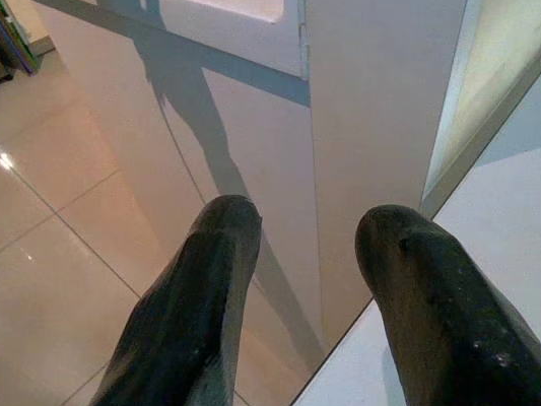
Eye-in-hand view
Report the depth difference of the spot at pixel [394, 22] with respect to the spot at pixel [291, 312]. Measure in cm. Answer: -45.2
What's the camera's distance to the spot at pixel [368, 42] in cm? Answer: 21.5
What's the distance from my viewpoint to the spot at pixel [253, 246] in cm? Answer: 9.9
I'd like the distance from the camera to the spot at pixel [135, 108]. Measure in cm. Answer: 57.4
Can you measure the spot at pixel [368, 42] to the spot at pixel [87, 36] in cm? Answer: 45.6
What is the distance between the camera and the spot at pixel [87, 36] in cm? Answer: 53.6
